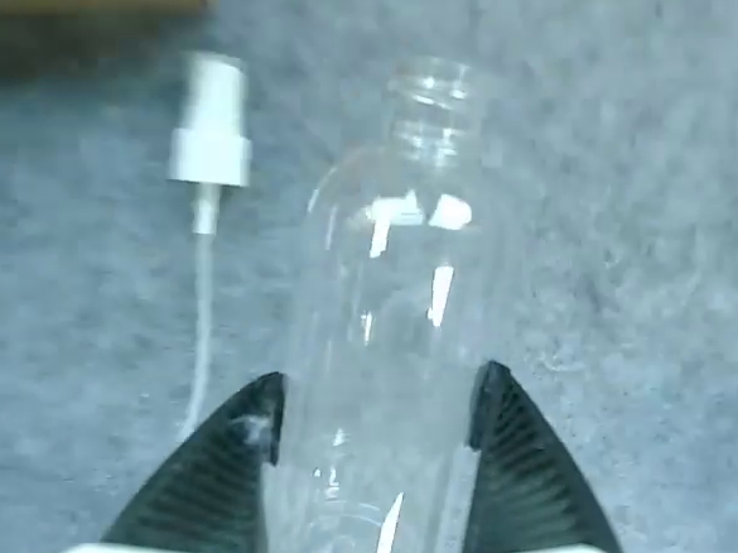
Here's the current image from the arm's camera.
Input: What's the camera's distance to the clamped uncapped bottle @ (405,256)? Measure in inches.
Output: around 6.8 in
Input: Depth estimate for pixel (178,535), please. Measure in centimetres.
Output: around 7.0 cm
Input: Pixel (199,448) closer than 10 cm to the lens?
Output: yes
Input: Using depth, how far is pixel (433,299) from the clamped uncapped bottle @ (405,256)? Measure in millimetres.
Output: around 16 mm
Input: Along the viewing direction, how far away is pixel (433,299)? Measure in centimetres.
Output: around 17.3 cm
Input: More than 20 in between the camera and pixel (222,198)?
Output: no
